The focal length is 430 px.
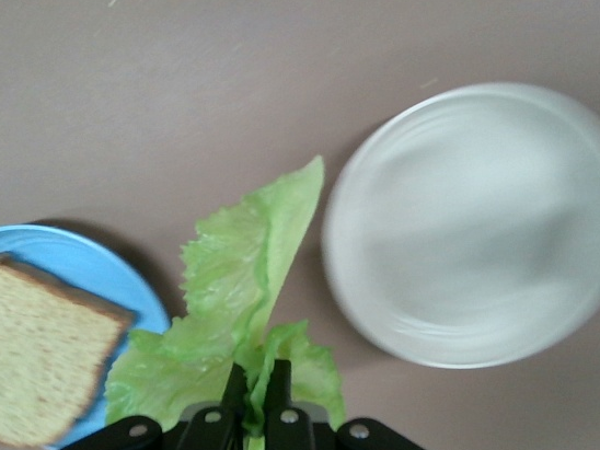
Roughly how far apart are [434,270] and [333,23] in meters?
0.195

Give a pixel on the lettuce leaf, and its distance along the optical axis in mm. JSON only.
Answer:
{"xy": [251, 286], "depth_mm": 157}

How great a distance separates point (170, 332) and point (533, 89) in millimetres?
290

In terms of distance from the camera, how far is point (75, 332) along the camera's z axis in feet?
1.039

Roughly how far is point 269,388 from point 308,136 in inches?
8.32

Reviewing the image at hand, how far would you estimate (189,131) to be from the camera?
0.311 m

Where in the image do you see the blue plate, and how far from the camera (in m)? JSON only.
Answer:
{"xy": [69, 256], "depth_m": 0.325}

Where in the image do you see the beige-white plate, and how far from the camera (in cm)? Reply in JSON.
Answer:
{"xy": [481, 225], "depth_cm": 31.9}

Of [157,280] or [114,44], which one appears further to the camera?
[157,280]

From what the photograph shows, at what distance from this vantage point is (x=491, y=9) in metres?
0.286

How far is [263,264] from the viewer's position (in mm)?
156

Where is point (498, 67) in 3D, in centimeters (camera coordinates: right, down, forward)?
(13.7, -10.9, 29.6)

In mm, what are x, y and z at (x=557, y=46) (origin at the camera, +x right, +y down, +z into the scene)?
(175, -122, 291)

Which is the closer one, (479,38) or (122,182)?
(479,38)

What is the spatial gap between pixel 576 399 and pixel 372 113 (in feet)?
0.991

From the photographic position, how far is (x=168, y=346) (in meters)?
0.147

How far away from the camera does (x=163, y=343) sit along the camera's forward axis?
148 millimetres

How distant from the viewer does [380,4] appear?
28.7cm

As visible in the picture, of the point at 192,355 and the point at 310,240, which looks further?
the point at 310,240

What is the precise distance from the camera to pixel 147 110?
1.010 ft
